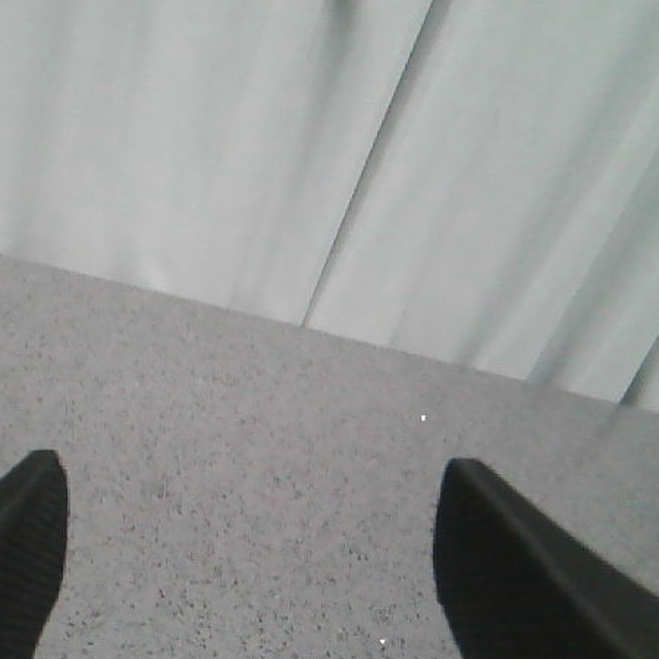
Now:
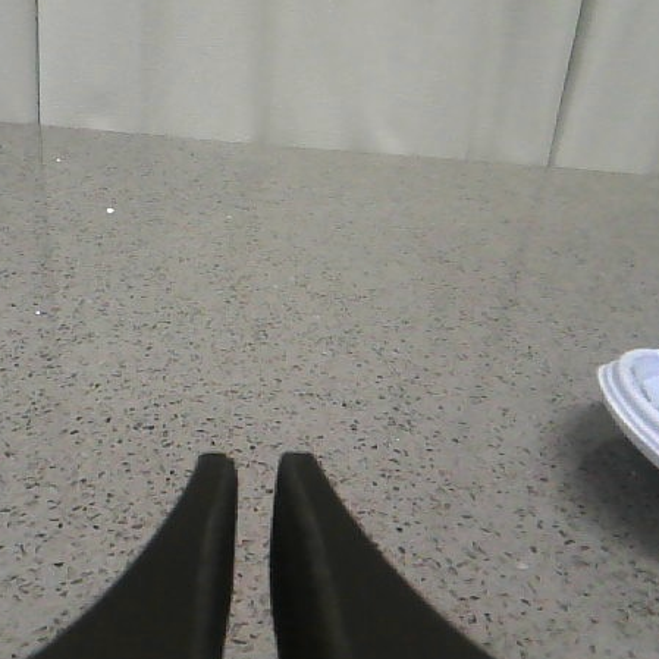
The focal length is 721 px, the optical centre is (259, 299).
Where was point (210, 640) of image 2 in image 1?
on the gripper
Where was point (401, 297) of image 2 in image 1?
[105, 555]
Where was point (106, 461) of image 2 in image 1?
out of view
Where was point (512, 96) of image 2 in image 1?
[282, 255]
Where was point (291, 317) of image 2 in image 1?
out of view
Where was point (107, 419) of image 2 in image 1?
out of view
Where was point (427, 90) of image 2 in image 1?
[202, 235]
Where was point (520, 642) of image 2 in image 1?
out of view
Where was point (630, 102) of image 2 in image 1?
[382, 281]
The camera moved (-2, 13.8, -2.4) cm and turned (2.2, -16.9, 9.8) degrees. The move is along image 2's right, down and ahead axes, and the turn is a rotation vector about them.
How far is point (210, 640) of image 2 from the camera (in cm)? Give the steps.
Match in image 1: it moves with the camera, so can't triangulate
Depth by eye ≈ 6.7 cm
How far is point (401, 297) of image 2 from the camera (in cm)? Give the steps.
Match in image 1: (105, 555)
Lens distortion: small
Corrected for the turn = (105, 555) rotated by (-2.2, 16.9, -9.8) degrees = (367, 588)
Parallax in y = 588 - 297 = 291 px
Pixels from centre = 588 - 299 = 289 px
Depth = (focal length · move down - pixels from centre · move ahead) / parallax = (721 · 13.8 - 289 · (-2.4)) / 291 = (9949.8 - (-693.6)) / 291 = 10643.4 / 291 = 36.6 cm
